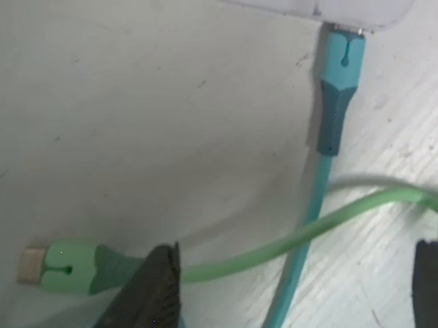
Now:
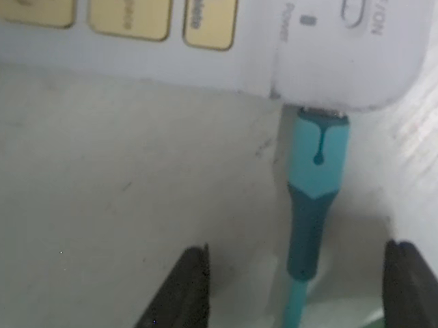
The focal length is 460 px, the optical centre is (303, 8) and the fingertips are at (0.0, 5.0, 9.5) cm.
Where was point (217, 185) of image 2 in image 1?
[268, 87]
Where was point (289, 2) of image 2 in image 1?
out of view
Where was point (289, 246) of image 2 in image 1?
[319, 129]
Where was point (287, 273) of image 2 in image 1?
[317, 152]
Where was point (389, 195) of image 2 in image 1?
[390, 101]
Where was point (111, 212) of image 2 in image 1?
[190, 102]
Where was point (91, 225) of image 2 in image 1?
[173, 111]
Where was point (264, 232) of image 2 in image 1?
[300, 125]
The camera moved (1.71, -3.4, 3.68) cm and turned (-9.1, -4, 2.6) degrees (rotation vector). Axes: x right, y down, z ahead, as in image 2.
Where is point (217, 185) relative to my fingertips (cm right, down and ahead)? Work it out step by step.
Same point in image 1: (268, 87)
Lens distortion: small
Without the rotation = (268, 87) rotated by (9.1, 4, -2.6) degrees = (302, 14)
Disparity in y = 14 − 185 = -171 px
Pixels from centre = 14 − 8 = 6 px
Depth = (focal length × move down − pixels from centre × move ahead) / disparity = (460 × (-3.4) − 6 × 3.68) / (-171) = (-1564 − 22.08) / (-171) = -1586.08 / (-171) = 9.3 cm
Right of the camera ≈ -1.7 cm
Down from the camera ≈ 3.3 cm
From the fingertips = (right, down, depth) − fingertips = (-1.7, 3.3, 9.3) − (0.0, 5.0, 9.5) = (-1.7, -1.7, -0.2) cm
Between the fingers? maybe
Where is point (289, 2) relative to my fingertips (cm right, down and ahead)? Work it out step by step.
Same point in image 1: out of view, so can't triangulate
Depth by eye ≈ 8.5 cm
Right of the camera = (x − centre x) × depth / focal length = (289 − 303) × 8.5 / 460 = -0.3 cm
Down from the camera = (y − centre y) × depth / focal length = (2 − 8) × 8.5 / 460 = -0.1 cm
From the fingertips = (right, down, depth) − fingertips = (-0.3, -0.1, 8.5) − (0.0, 5.0, 9.5) = (-0.3, -5.1, -1.0) cm
Between the fingers? no
